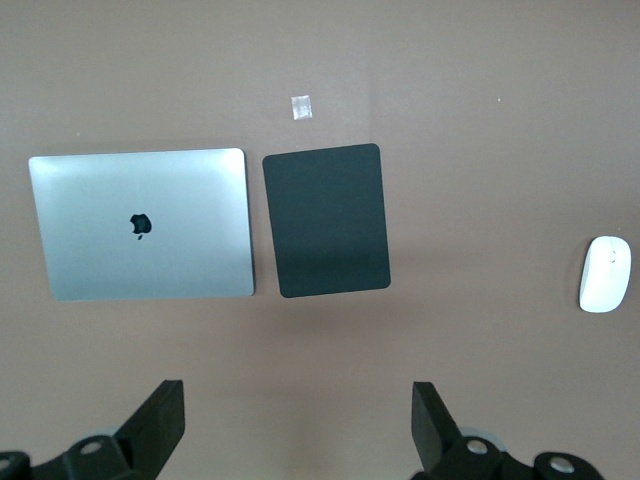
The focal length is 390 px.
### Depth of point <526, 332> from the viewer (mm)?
The depth is 577 millimeters.

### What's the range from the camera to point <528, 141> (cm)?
Somewhere near 52.5 centimeters.

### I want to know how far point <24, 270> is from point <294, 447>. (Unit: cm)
They're about 49.5 centimeters apart.

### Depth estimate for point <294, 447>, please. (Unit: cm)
Close to 62.0 centimeters.

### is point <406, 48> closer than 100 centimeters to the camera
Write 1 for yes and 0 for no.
1

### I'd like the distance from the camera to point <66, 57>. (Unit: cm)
About 51.7 centimeters.

